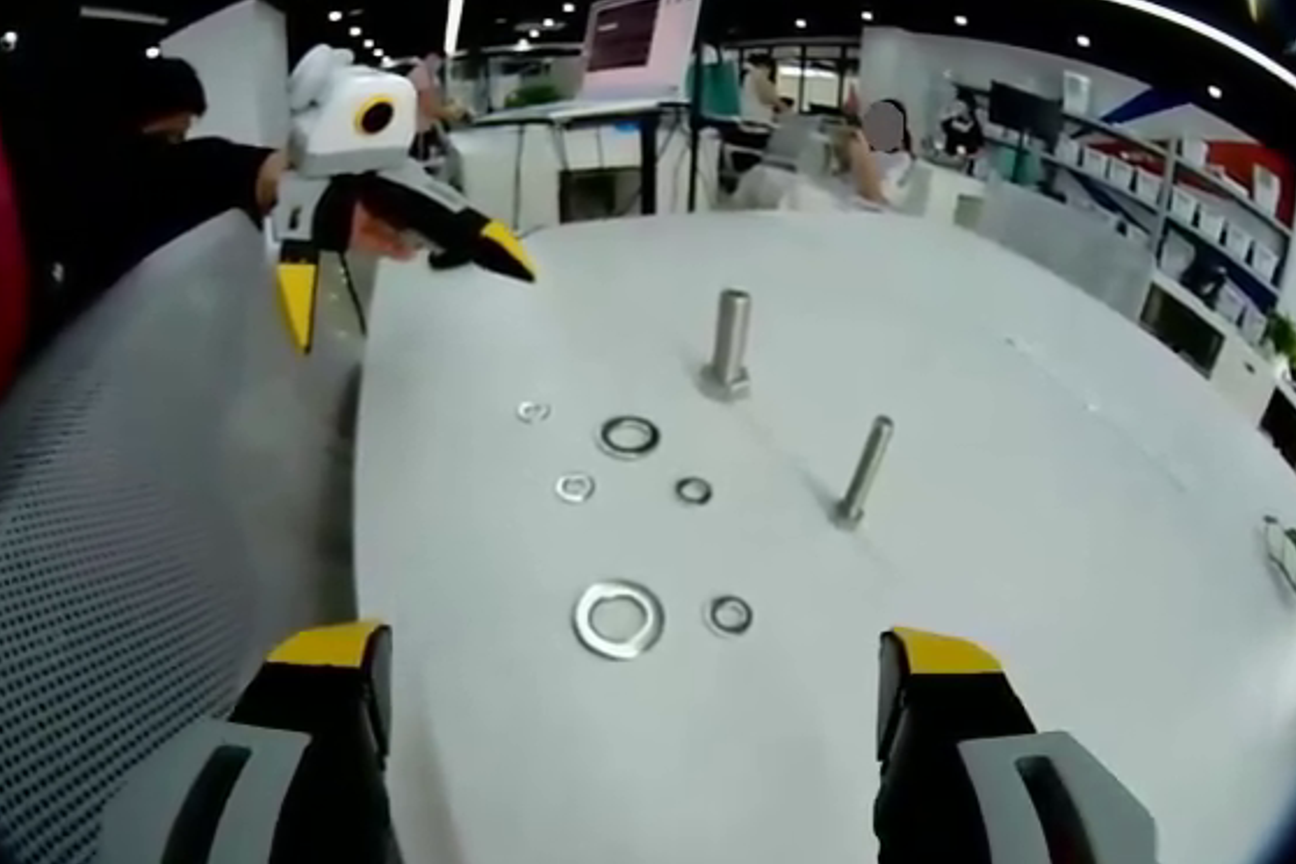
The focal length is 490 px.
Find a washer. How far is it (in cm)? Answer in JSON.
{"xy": [614, 588], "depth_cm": 19.5}
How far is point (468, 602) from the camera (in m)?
0.188
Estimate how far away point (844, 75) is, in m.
3.425
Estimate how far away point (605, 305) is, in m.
0.419
